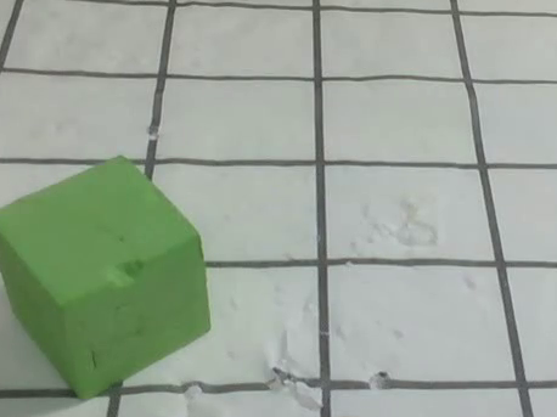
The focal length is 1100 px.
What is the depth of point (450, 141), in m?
0.33
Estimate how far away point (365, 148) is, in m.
0.32
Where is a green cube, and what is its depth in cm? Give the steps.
Position in the image: (99, 253)
Edge pixels: (60, 182), (151, 362)
Apparent size = √((151 - 60)² + (362 - 182)²) = 202 px
Real size ≈ 4.6 cm
Depth = focal length · real size / apparent size = 1100 · 4.6 / 202 = 25.0 cm
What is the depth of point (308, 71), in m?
0.34
